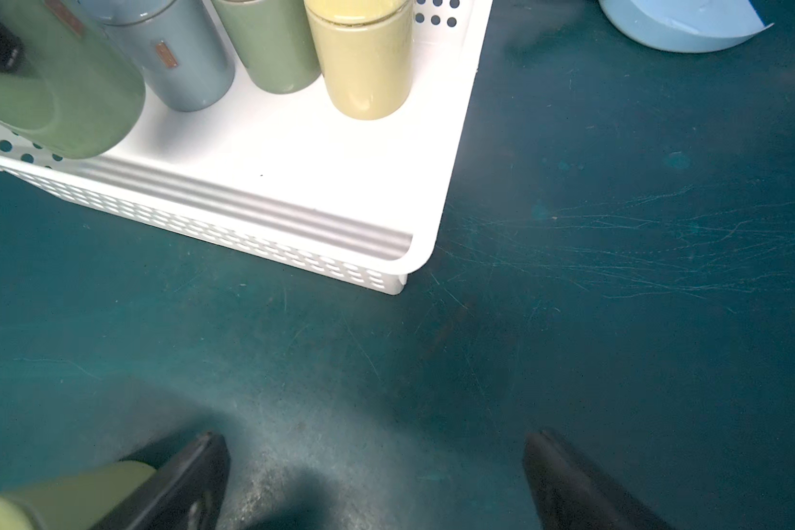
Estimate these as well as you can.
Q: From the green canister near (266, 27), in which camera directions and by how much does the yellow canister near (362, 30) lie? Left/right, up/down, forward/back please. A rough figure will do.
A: 8 cm right; 2 cm down; 3 cm back.
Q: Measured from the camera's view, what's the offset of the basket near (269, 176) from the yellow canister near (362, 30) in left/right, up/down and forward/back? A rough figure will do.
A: 8 cm left; 7 cm down; 6 cm forward.
